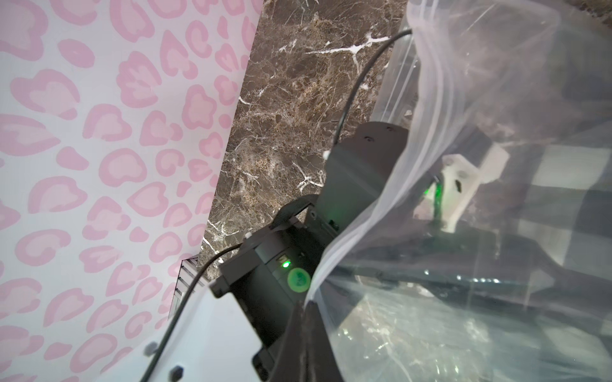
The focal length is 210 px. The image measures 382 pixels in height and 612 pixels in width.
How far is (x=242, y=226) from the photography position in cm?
46.0

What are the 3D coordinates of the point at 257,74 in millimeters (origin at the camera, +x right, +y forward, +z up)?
(-100, 472, 241)

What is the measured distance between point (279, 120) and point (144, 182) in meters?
0.298

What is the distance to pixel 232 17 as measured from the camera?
0.481m

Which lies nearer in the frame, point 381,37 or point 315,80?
point 381,37

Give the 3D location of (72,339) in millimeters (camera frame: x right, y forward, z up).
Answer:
(-442, 410, -266)

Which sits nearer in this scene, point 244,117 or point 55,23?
point 55,23

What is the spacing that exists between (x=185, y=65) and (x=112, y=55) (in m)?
0.118

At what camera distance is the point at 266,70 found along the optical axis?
459 mm

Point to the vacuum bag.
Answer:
(497, 331)

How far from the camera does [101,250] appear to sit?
1.338ft

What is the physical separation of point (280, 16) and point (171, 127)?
31.7 centimetres

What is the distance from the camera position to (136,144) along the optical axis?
1.337 feet

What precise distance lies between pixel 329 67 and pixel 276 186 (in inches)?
8.91

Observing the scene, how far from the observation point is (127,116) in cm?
38.6

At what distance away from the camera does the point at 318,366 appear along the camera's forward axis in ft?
0.201

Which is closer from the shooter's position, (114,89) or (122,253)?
(114,89)

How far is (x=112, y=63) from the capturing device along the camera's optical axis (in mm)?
350
